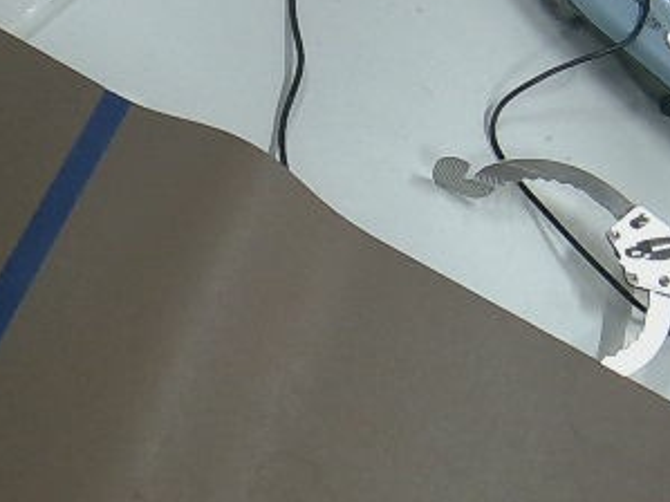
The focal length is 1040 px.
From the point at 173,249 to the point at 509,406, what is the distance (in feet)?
0.443

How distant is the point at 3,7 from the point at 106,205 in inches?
8.06

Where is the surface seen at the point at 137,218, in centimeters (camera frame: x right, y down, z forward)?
(-6.6, -1.1, 35.1)

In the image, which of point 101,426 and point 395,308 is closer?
point 101,426

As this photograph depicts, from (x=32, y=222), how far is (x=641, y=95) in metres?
0.465

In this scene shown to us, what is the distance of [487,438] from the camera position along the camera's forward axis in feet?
1.217

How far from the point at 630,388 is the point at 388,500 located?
0.404 ft

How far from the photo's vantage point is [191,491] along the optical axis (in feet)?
1.023

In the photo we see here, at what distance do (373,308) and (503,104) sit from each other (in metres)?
0.283

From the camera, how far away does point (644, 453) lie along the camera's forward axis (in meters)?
0.399

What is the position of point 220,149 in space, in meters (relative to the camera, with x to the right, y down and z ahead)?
(-0.041, -0.036, 0.378)

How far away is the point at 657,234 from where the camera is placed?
59.4 centimetres

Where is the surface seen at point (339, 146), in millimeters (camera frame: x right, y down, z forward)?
(2, -54, 557)

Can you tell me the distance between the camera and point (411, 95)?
598mm

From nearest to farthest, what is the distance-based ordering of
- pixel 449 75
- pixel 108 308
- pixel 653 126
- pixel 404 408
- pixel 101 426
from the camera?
pixel 101 426, pixel 108 308, pixel 404 408, pixel 449 75, pixel 653 126

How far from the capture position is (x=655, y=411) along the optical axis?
0.412 m

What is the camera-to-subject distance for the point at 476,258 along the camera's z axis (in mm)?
561

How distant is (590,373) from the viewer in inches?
16.02

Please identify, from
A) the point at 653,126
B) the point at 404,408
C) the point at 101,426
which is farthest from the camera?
the point at 653,126

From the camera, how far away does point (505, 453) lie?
37.1cm

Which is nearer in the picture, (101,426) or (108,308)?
(101,426)

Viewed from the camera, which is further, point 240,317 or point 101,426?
point 240,317

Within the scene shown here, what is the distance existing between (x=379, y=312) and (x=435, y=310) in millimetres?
24
